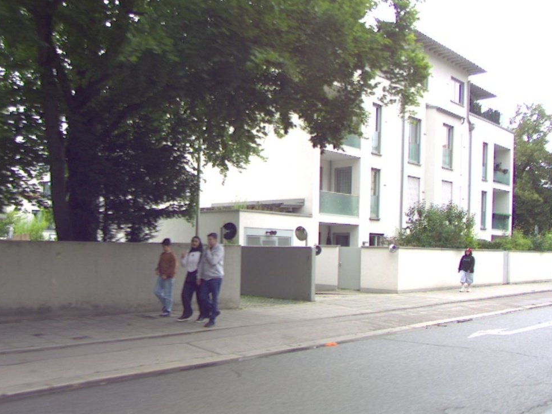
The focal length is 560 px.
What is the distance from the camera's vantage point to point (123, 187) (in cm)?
1118

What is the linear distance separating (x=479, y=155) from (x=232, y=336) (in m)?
29.8

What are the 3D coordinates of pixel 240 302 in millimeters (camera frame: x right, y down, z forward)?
(-906, 2344, 14444)

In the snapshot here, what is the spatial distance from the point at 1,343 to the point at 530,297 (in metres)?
19.7

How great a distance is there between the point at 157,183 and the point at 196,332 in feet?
11.8

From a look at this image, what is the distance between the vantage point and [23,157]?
11.0 metres

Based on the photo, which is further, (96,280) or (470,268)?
(470,268)

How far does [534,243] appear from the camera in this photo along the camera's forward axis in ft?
110

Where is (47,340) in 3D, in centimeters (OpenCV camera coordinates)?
(-344, 193, 798)

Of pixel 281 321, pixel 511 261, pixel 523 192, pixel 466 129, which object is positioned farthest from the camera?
pixel 523 192

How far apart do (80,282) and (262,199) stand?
1477 cm

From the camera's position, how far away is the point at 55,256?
33.4 feet

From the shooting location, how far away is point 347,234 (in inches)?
1219

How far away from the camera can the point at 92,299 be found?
10.8 metres

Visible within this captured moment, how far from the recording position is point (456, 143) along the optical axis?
32.9 meters

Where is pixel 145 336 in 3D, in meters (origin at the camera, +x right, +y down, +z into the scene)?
(-2.18, 2.09, 9.13)

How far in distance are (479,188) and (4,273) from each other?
3194 cm

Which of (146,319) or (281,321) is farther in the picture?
(281,321)

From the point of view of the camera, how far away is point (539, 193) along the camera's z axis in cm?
4657

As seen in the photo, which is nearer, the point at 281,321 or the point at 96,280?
the point at 96,280

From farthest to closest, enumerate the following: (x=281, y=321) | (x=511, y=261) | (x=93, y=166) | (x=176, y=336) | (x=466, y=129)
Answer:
(x=466, y=129)
(x=511, y=261)
(x=281, y=321)
(x=93, y=166)
(x=176, y=336)

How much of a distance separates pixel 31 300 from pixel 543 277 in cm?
3068

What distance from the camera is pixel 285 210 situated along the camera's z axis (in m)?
22.0
